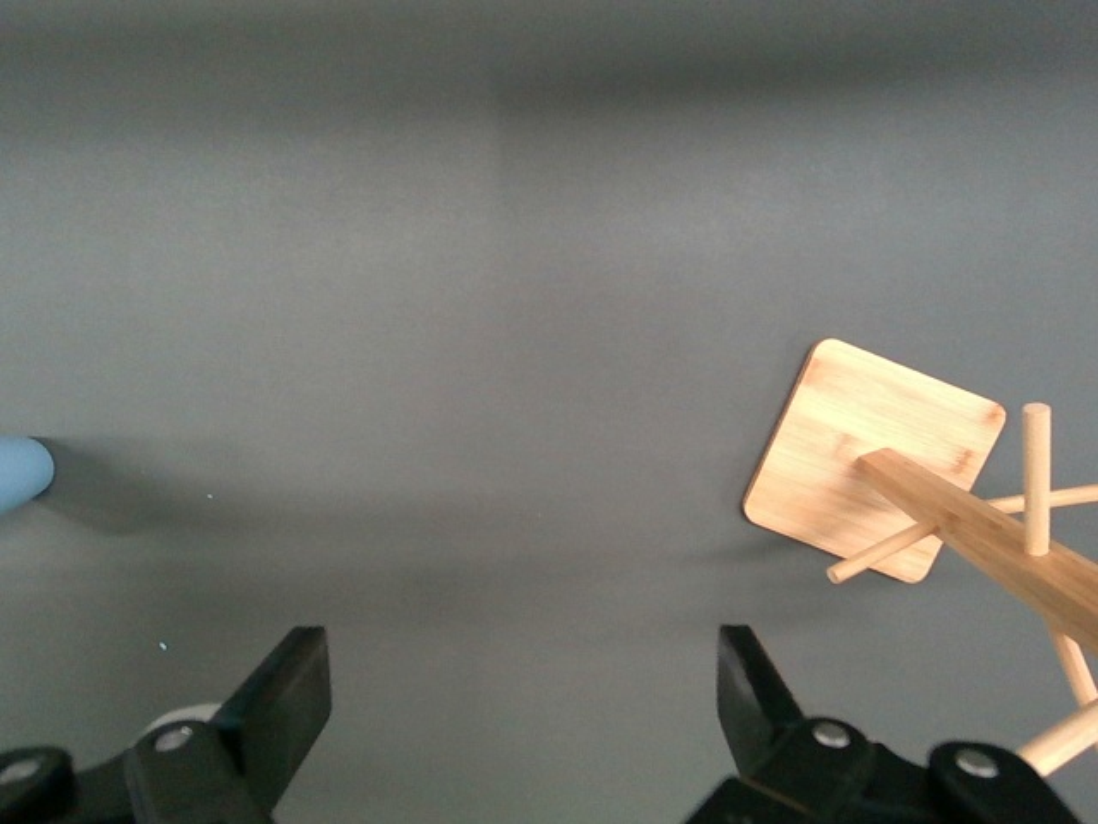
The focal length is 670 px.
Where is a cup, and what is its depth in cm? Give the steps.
Position in the image: (19, 474)
Edges: (28, 436), (28, 502)
Size in the image = 502 − 436 = 66 px
Physical size ≈ 5.8 cm
Depth = focal length × physical size / size in the image = 670 × 5.8 / 66 = 58.9 cm
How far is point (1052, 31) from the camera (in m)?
0.49
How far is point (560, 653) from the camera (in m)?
0.59
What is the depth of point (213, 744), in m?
0.10
